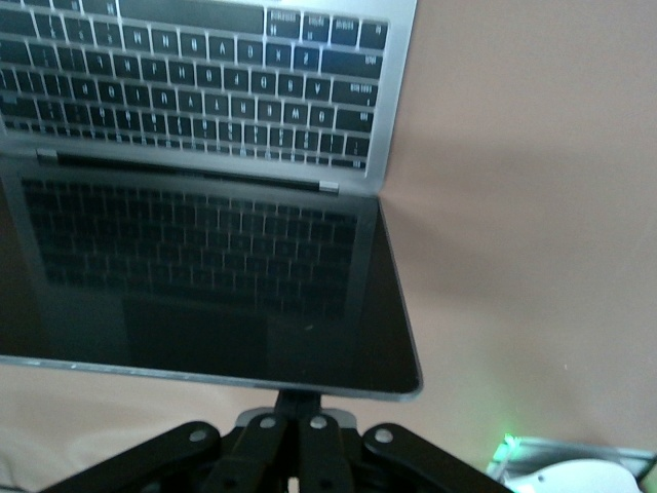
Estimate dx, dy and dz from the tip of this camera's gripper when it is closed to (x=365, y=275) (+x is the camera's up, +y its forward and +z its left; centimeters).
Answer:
(4.5, 4.8, -2.9)

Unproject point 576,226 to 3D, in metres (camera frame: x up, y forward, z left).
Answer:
(0.018, 0.332, -0.207)

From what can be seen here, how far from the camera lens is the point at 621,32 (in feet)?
0.86

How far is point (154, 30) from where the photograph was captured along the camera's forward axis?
0.26m

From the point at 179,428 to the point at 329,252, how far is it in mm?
136

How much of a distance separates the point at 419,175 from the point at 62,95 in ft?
0.89

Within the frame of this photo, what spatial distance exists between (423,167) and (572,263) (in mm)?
166

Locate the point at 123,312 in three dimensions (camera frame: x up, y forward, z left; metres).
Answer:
(-0.027, 0.165, 0.086)

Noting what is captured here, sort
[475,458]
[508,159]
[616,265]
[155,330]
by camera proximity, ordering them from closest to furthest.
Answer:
[155,330] → [508,159] → [616,265] → [475,458]

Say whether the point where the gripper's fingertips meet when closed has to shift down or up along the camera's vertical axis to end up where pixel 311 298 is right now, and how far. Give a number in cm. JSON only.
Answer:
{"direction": "up", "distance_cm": 3.6}

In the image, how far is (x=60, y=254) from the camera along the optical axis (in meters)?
0.20

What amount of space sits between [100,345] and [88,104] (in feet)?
0.72

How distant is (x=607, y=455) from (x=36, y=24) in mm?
712

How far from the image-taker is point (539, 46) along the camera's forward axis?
0.874 ft

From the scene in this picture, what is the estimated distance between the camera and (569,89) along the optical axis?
0.916 feet

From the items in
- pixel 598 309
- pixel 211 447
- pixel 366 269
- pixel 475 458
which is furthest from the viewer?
pixel 475 458

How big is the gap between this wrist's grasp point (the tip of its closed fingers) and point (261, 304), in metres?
0.04

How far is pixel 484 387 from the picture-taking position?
1.417 ft

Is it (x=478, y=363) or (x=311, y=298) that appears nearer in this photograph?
(x=311, y=298)

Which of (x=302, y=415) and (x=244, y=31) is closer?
(x=302, y=415)

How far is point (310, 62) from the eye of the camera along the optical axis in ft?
0.88

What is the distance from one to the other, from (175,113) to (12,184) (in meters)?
0.12

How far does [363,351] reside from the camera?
161mm

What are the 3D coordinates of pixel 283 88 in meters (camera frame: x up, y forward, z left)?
(0.111, 0.277, 0.033)

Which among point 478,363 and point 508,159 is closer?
point 508,159

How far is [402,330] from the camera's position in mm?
176

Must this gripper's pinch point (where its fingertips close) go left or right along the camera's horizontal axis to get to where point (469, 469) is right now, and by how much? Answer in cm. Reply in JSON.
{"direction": "right", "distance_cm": 4.5}
